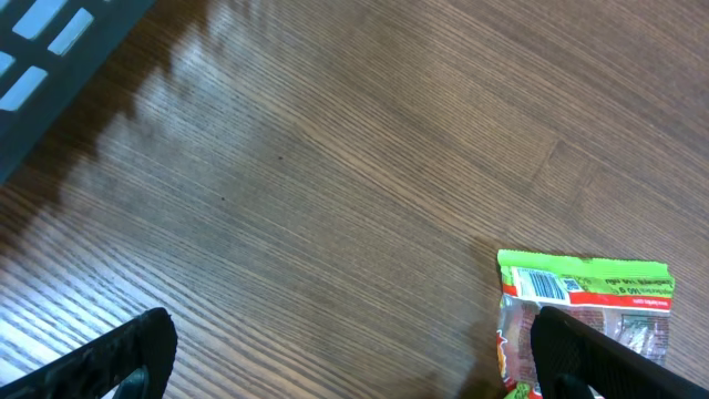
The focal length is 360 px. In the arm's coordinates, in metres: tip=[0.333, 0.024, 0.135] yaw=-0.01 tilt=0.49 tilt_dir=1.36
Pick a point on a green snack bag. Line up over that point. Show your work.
Green snack bag: pixel (612, 292)
Where the gripper would land: (331, 255)
Offset right in the picture ≈ 0.207 m
Offset up in the picture ≈ -0.028 m
Picture right, in the arm's axes = (cos(yaw), sin(yaw)) = (cos(-0.01), sin(-0.01)) = (1.000, -0.010)
Picture up, in the arm's axes = (-sin(yaw), cos(yaw)) = (0.010, 1.000)
Move = offset right × picture right + offset up × picture up = 0.207 × (1.000, -0.010) + (-0.028) × (0.010, 1.000) = (0.207, -0.030) m
New position = tip + move = (0.333, 0.024) + (0.207, -0.030) = (0.540, -0.006) m
Distance to move = √(0.207² + (-0.030)²) = 0.209 m
Lined up before the move (within 0.02 m)? 0.209 ≥ 0.02, so no
